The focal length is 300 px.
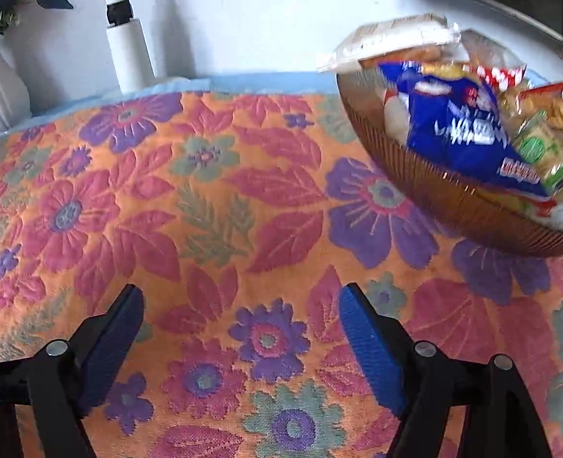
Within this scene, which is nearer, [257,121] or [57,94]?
[257,121]

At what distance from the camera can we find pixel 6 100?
0.288 meters

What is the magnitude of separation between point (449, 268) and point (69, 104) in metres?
0.552

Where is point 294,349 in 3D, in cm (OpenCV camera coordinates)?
(0.8, 6.0, 14.5)

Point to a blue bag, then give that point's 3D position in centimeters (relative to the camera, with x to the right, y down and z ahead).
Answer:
(453, 126), at (8.0, -4.4, 11.7)

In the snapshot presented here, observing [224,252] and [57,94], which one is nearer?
[224,252]

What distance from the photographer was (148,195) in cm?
21.7

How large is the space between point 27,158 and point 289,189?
313 millimetres

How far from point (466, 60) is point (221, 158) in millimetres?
205

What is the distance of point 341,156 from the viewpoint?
0.249 m

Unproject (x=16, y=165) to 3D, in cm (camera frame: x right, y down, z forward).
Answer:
(-31.1, -7.3, 25.2)

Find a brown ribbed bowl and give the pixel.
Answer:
(478, 214)

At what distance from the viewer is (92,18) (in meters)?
0.298

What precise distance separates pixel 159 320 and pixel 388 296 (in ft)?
0.422

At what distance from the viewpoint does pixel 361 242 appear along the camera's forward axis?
19.0 cm

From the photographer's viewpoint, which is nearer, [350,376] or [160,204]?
[350,376]

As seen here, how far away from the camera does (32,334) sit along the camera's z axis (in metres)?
0.133

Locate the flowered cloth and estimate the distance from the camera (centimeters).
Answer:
(198, 200), 21.4 centimeters

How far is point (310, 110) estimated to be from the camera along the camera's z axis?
29.6 centimetres

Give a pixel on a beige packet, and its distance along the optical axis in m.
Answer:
(390, 40), 0.163 m

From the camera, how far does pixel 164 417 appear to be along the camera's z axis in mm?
116
